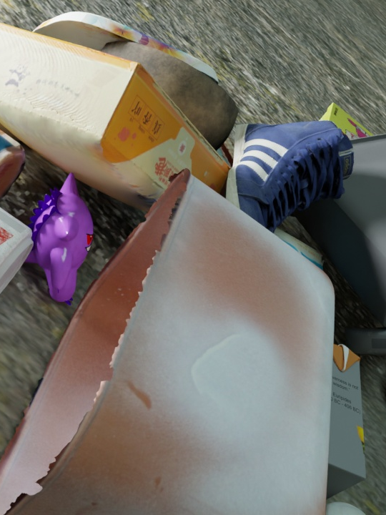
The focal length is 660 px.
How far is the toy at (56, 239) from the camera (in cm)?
54.2
